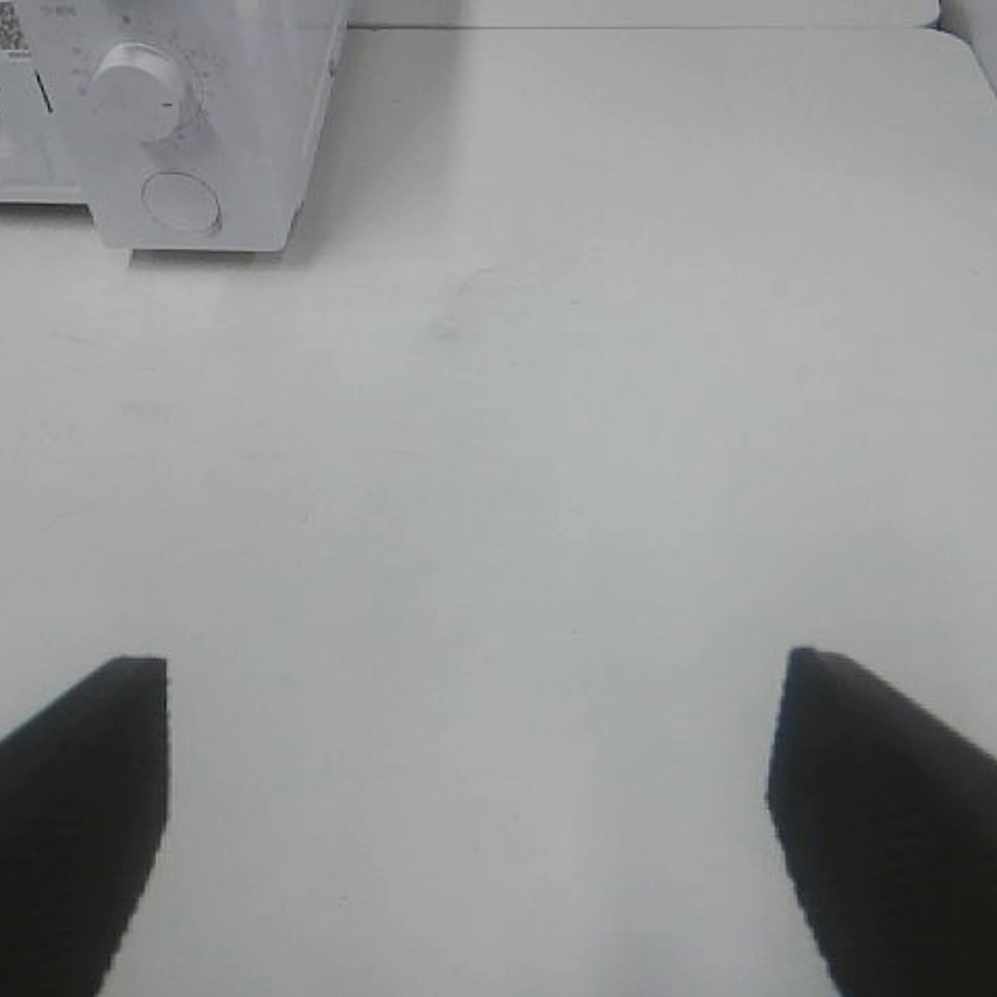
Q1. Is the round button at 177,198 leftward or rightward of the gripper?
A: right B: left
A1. B

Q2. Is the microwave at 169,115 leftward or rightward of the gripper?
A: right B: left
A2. B

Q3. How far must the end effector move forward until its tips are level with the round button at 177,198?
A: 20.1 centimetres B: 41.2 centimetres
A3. B

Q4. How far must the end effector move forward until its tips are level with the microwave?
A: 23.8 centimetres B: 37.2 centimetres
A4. B

